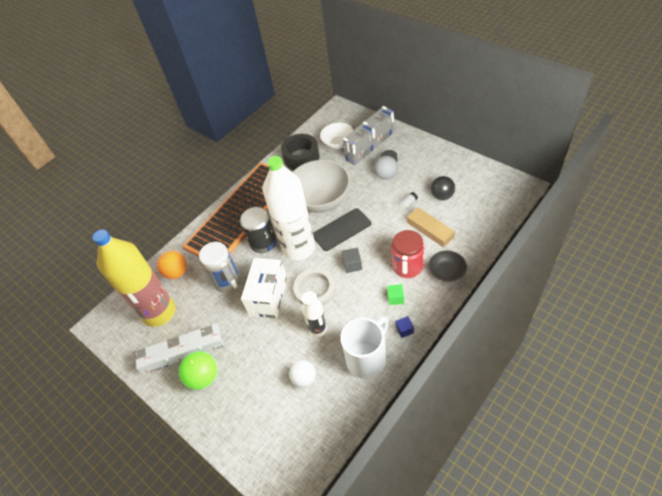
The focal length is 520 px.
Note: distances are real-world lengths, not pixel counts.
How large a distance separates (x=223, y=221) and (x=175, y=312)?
0.286 metres

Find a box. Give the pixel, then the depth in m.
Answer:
[368,135], 1.495 m

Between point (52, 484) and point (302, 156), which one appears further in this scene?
point (52, 484)

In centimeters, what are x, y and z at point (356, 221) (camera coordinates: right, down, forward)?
(6.8, -7.1, 138.9)

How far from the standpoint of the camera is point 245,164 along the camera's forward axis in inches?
113.68

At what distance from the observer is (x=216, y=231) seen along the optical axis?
1417 mm

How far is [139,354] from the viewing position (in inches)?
46.93

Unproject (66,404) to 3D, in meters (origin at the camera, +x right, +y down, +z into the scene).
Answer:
(-1.095, 0.648, 2.145)

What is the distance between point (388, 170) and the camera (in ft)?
4.693

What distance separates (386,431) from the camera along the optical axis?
2.673ft

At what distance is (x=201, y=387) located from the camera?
3.698ft

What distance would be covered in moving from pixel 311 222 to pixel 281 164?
31.8cm

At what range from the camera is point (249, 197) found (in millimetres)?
1475

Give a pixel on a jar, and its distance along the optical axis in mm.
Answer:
[408, 254], 1191 mm

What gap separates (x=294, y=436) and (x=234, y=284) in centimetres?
40.8

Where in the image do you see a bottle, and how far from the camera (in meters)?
(134,280), 1.124 meters

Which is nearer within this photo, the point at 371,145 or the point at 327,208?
the point at 327,208

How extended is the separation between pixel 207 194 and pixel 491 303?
2051mm

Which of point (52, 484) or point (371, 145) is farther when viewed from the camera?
point (52, 484)

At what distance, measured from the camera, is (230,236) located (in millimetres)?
1399
